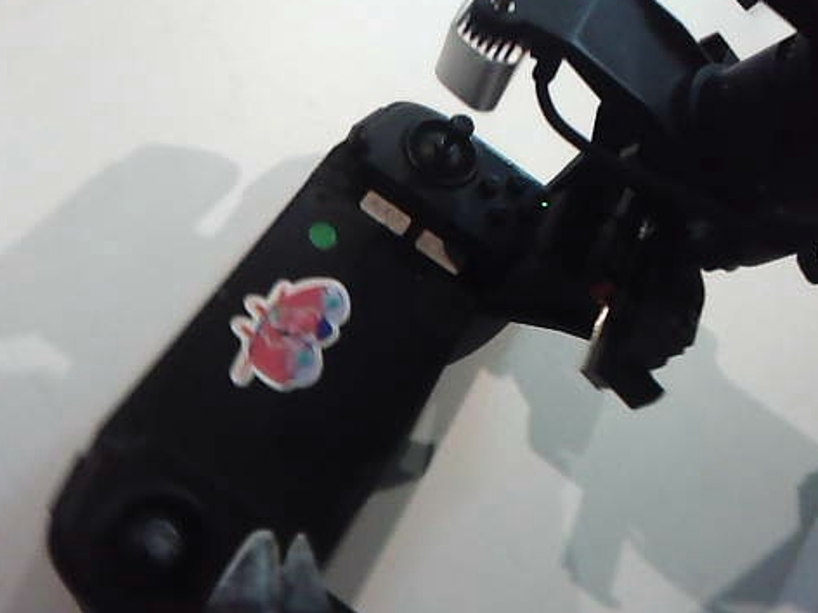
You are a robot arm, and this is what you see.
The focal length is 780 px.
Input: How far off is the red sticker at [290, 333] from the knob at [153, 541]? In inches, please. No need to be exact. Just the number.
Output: 3
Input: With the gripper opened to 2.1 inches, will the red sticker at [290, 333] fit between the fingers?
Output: yes
